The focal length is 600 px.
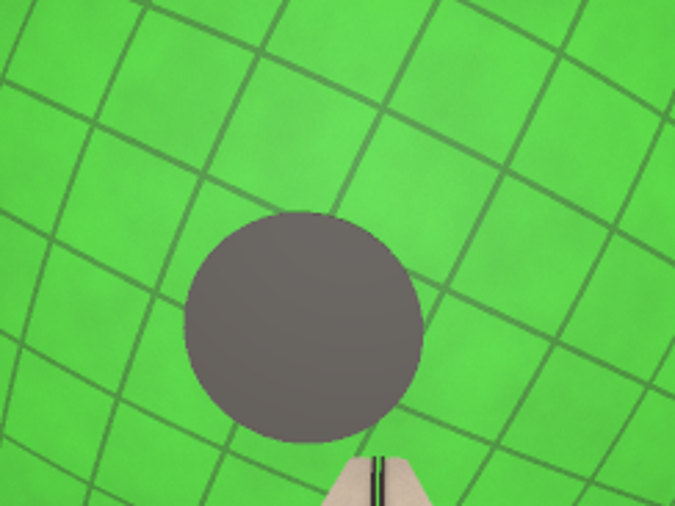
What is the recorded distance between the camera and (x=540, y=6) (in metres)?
0.200

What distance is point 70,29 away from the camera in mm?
210

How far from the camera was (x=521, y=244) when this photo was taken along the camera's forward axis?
0.215 m

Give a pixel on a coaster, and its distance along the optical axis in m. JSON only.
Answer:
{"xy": [302, 327], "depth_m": 0.220}

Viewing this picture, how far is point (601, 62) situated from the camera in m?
0.203

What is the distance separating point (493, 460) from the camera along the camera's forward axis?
23.0 cm

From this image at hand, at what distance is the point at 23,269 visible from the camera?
22.6 centimetres

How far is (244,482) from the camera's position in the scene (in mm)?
237

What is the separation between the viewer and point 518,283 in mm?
218
